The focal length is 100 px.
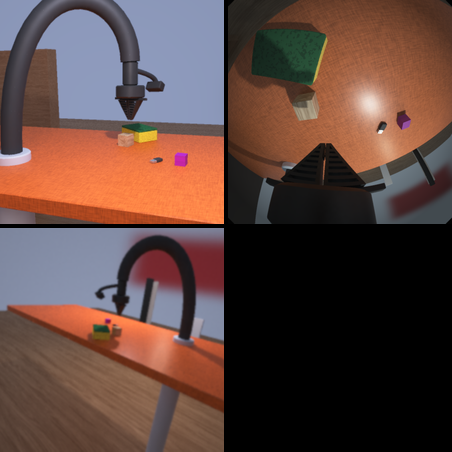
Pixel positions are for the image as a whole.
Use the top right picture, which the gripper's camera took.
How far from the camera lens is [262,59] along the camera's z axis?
0.080 meters

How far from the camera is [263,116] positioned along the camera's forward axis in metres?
0.169

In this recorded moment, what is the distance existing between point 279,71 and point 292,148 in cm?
21.1

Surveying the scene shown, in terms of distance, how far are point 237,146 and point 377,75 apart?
60.2 centimetres

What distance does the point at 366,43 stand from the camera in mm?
113

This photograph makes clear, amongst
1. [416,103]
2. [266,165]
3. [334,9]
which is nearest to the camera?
[334,9]

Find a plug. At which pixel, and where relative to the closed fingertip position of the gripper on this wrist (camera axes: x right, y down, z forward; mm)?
(381, 127), offset (109, -3, 91)

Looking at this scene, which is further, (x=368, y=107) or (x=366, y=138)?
(x=366, y=138)

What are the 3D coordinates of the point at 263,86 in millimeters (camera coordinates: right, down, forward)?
(-141, -48, 133)

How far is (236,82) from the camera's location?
115mm

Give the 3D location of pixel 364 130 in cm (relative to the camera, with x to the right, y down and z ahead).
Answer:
(5.6, 4.3, 20.8)

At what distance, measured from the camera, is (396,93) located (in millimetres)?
161

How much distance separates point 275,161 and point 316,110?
33.1 cm

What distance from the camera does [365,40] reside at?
0.363 feet

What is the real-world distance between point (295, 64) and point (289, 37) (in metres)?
0.034

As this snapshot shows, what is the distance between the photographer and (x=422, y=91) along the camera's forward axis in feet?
0.529

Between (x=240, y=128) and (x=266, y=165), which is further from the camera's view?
(x=266, y=165)

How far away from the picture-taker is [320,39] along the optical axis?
0.080 meters

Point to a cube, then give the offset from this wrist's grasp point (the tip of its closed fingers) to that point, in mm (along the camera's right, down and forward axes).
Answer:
(306,106), offset (-31, -46, 23)

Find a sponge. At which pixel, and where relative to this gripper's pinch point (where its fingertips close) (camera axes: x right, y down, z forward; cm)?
(288,54), offset (-4.2, -10.4, -2.2)
